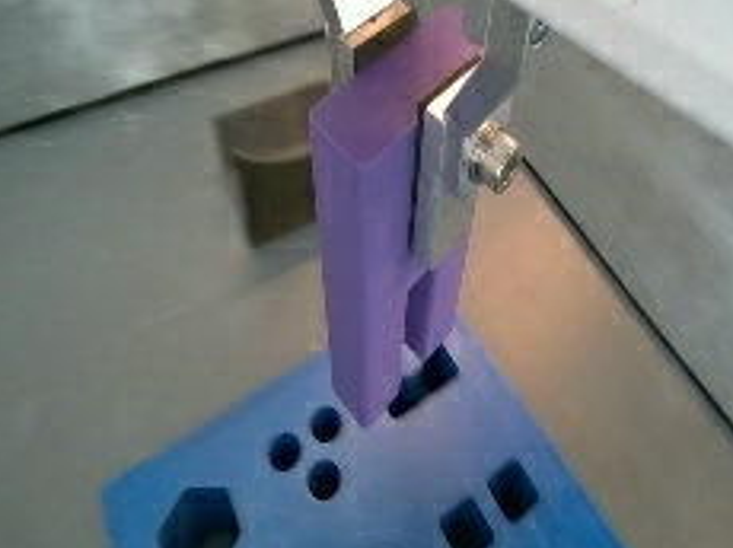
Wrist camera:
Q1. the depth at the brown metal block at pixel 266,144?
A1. Maybe 48.1 centimeters.

